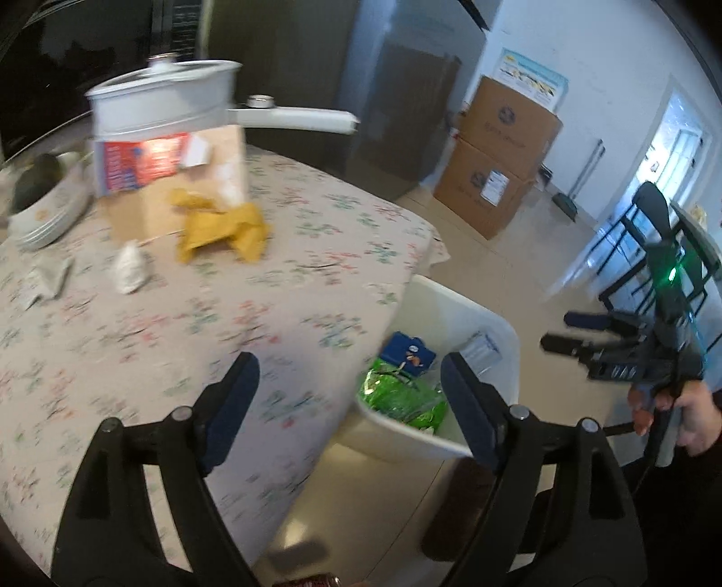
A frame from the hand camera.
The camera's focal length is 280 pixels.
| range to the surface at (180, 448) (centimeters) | 5 |
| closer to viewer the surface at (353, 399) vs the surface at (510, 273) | surface at (353, 399) |
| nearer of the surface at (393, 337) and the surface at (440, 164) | surface at (393, 337) |
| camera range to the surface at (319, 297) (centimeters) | 27 |
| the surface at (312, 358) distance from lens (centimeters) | 23 |
